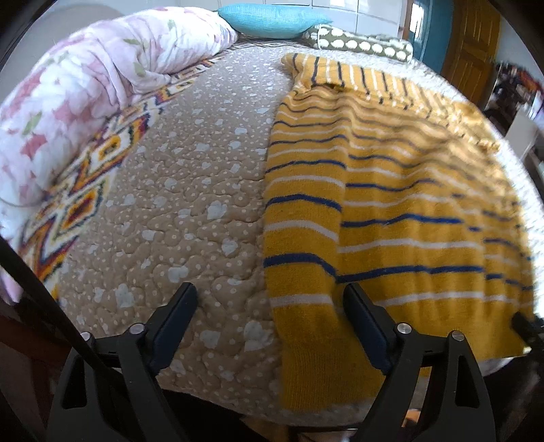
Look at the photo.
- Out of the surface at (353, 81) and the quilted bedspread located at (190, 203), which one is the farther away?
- the surface at (353, 81)
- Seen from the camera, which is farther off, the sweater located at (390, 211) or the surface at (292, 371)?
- the sweater located at (390, 211)
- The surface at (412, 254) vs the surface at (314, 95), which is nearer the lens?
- the surface at (412, 254)
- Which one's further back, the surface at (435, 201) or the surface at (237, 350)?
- the surface at (435, 201)
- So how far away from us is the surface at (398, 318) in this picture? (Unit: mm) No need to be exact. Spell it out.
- ninety-nine millimetres
